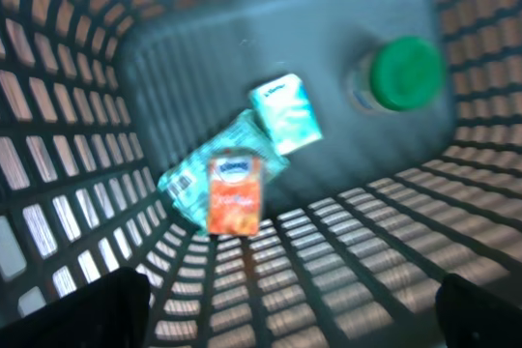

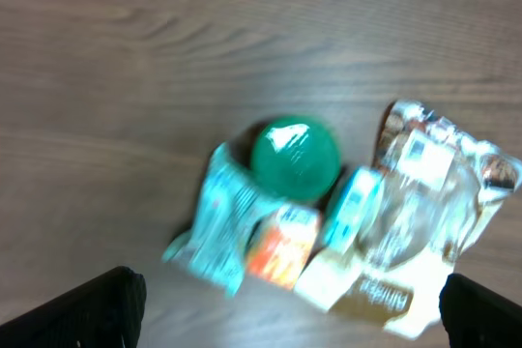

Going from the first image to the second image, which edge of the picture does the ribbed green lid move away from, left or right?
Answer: right
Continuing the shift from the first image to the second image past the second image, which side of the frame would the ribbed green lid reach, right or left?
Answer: left
